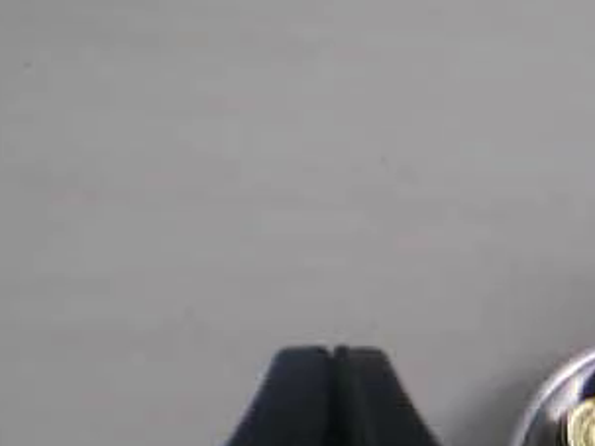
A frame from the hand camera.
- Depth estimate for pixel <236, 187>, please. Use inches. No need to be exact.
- 18 in
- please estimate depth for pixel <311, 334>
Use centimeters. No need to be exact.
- 38 cm
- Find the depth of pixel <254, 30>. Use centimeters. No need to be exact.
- 58 cm
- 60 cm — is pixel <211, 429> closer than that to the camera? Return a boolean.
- True
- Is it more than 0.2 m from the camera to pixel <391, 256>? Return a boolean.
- True
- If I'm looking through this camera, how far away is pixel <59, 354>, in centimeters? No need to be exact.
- 36 cm
